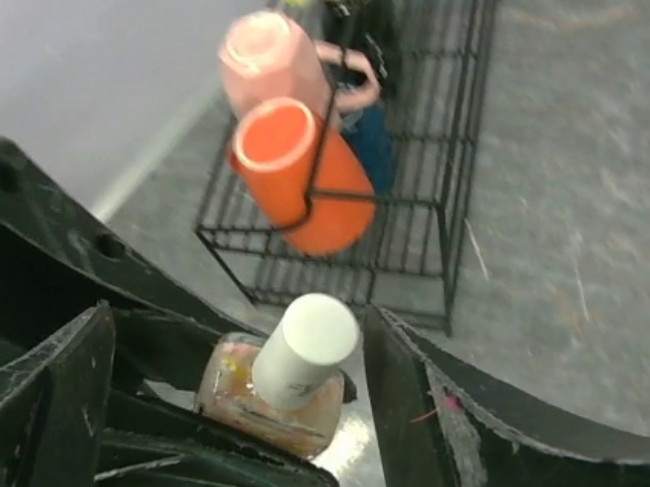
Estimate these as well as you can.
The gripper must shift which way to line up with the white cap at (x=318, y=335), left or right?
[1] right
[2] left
1
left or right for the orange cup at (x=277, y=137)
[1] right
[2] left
1
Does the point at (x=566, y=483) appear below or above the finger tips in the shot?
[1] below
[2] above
1
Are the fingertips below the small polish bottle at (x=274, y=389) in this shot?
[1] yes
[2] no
2
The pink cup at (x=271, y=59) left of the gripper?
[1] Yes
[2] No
2
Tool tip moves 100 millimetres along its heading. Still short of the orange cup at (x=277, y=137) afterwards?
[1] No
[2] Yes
2
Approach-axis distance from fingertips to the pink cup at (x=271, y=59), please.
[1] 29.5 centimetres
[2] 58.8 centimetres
1
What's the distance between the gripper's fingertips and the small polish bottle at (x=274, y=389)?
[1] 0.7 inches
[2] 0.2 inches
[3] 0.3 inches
1
